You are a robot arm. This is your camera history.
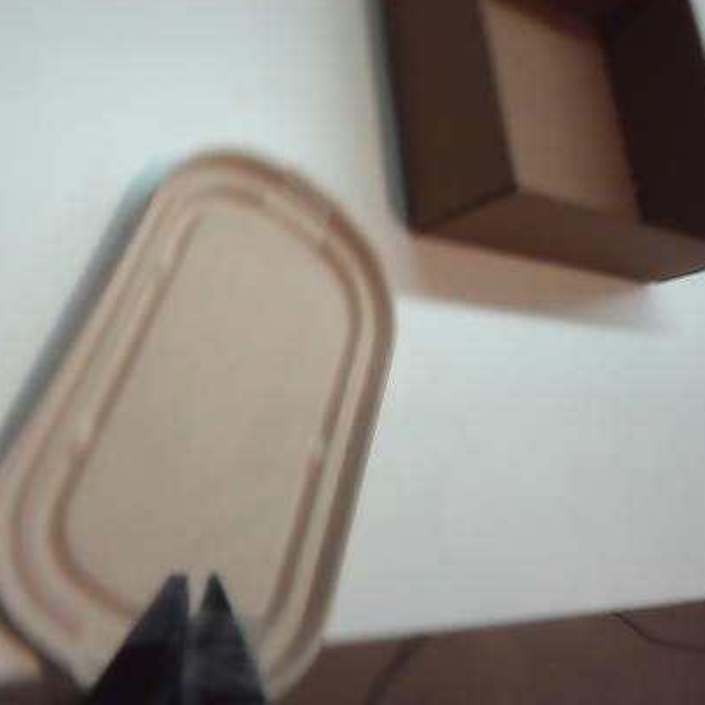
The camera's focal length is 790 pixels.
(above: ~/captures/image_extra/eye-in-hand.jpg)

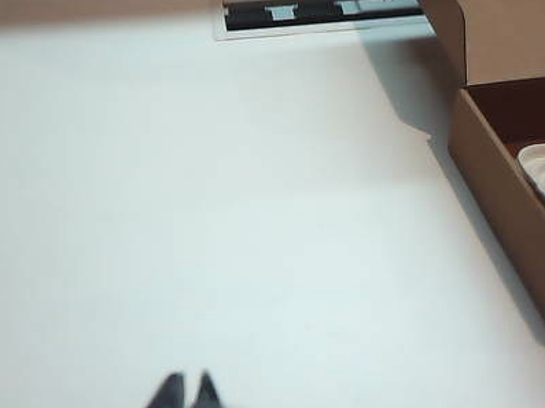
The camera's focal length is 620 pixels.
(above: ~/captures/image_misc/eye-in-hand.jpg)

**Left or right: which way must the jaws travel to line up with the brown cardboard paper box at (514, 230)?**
right

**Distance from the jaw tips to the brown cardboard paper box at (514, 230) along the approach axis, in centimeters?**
27.2 cm

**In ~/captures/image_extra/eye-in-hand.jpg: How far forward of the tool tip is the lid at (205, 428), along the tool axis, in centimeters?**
15.5 cm

